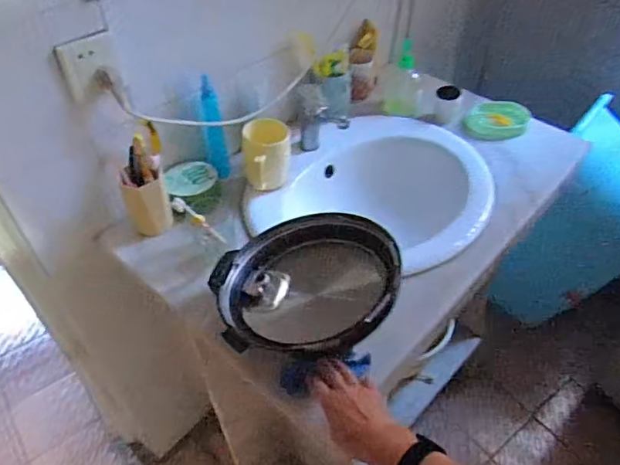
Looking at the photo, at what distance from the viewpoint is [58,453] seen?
1445mm

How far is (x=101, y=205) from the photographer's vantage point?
900 millimetres

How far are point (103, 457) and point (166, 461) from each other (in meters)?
0.171

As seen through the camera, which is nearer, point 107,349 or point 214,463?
point 214,463

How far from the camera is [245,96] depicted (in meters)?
1.028

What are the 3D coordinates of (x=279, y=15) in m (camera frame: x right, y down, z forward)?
(-0.058, -0.429, 1.018)

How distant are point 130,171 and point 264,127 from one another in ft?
0.790

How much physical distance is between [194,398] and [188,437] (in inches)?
3.97

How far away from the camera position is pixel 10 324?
1730 millimetres

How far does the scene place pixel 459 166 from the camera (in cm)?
100.4

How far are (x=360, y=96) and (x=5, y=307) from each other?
1.371 m

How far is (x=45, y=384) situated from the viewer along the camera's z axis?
1584mm

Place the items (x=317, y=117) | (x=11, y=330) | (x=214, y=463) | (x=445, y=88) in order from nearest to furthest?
1. (x=317, y=117)
2. (x=445, y=88)
3. (x=214, y=463)
4. (x=11, y=330)

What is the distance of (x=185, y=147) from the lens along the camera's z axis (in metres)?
0.986

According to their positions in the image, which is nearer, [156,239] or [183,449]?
[156,239]

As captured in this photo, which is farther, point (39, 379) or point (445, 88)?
point (39, 379)

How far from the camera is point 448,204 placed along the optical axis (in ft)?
3.260

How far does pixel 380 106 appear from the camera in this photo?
1203 mm

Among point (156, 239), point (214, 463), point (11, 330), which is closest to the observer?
point (156, 239)

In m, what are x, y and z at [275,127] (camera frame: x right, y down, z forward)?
(-0.062, -0.189, 0.934)

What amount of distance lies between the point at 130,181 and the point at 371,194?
467mm

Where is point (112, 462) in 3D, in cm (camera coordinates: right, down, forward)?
(-52.5, 61.4, 141.6)

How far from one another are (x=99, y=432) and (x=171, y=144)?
928 millimetres
